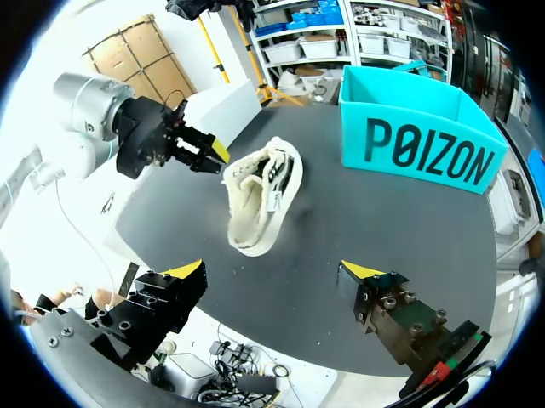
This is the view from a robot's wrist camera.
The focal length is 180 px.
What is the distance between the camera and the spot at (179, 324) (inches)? Around 2.5 inches.
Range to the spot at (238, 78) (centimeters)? Maybe 188.4 centimeters.
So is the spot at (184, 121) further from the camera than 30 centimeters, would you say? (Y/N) N
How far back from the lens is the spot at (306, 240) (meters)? That's 0.299 meters.
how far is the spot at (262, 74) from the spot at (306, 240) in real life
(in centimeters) I get 249.6 centimeters.
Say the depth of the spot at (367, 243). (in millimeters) Its depth is about 262 millimeters.
